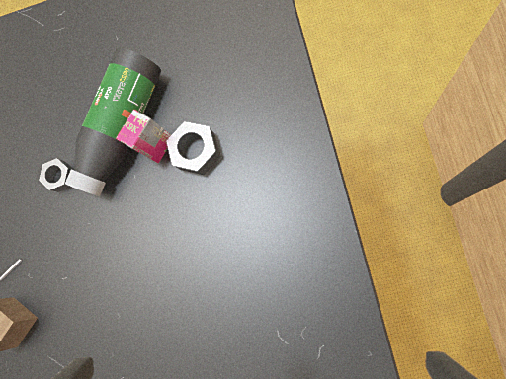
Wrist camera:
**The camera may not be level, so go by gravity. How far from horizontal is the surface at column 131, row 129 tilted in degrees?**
Approx. 0 degrees.

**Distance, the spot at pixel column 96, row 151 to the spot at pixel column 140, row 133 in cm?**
Approx. 4.8 cm.

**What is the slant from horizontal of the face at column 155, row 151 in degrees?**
Approx. 90 degrees.

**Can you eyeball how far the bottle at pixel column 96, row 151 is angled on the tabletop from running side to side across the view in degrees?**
Approx. 68 degrees.

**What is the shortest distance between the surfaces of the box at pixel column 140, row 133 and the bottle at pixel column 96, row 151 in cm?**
Approx. 0.8 cm.

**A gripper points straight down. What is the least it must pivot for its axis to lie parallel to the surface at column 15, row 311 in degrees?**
Approx. 0 degrees.

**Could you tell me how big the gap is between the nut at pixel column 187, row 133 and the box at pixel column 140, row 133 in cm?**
Approx. 0.5 cm.

